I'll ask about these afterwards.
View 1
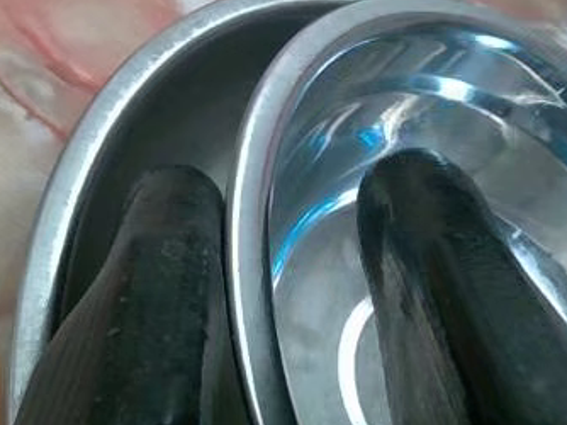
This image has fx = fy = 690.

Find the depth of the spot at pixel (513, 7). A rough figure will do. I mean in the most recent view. 30 cm.
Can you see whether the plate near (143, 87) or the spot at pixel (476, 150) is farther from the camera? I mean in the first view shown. The spot at pixel (476, 150).
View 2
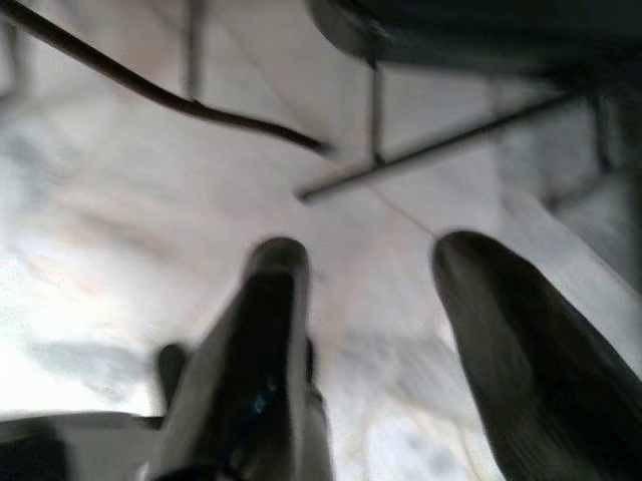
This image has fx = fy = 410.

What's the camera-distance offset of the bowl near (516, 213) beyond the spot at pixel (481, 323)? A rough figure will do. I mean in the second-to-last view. 11 cm.
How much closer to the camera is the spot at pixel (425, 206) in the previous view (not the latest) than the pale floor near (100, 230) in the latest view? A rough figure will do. 59 cm.
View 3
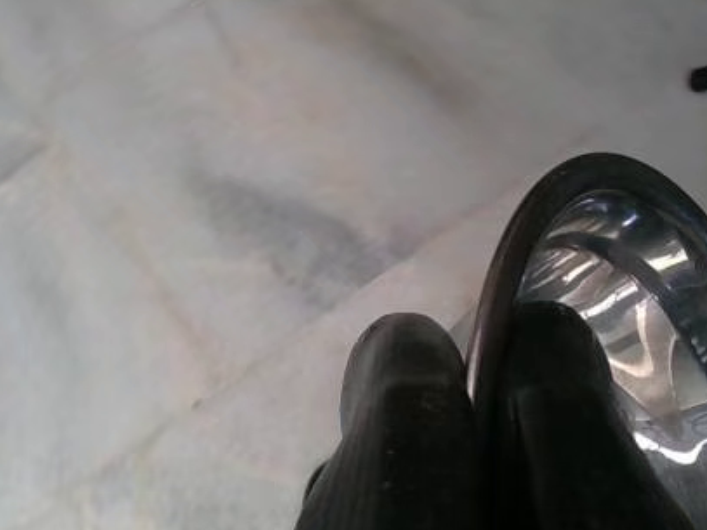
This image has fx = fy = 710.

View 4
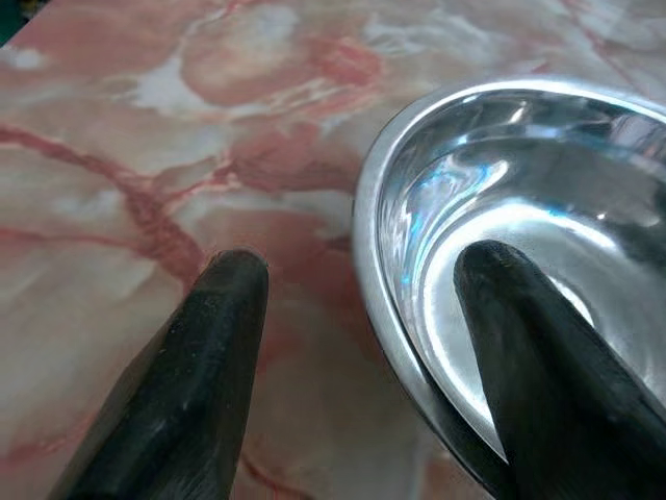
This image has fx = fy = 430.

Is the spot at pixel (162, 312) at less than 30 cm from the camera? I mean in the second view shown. No.
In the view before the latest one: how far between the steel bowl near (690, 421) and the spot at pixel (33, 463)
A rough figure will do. 63 cm.
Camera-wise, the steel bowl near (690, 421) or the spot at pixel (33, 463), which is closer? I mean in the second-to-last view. The steel bowl near (690, 421).
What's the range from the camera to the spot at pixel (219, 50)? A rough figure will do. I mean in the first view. 15 cm.
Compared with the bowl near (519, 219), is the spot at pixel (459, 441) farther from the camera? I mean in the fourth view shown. No.
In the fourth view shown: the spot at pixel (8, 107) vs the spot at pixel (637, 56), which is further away The spot at pixel (637, 56).
